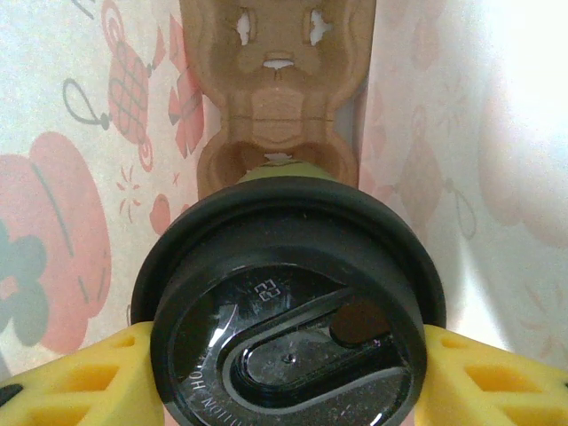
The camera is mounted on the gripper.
In camera coordinates, the surface at (177, 260) has a depth of 91mm.
In camera coordinates, the surface at (415, 392) has a depth of 82mm.
In camera coordinates, the surface at (356, 164) has a depth of 235mm.
In camera coordinates, the surface at (264, 259) has a depth of 73mm.
In camera coordinates, the surface at (209, 363) has a depth of 82mm.
In camera coordinates, the surface at (90, 168) has a depth of 113mm.
